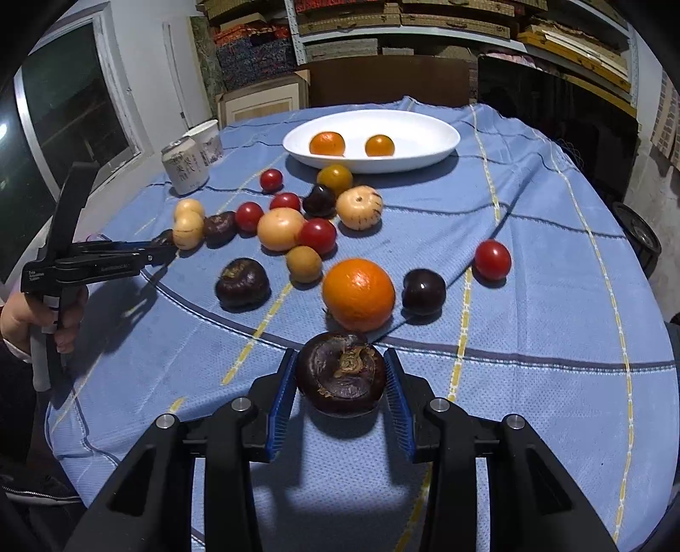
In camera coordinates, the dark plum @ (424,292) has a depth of 15 cm.
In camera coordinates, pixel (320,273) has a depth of 20 cm.
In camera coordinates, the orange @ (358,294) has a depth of 14 cm.
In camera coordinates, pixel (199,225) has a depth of 24 cm.
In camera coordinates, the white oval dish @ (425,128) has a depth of 36 cm.
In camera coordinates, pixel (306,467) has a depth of 12 cm.
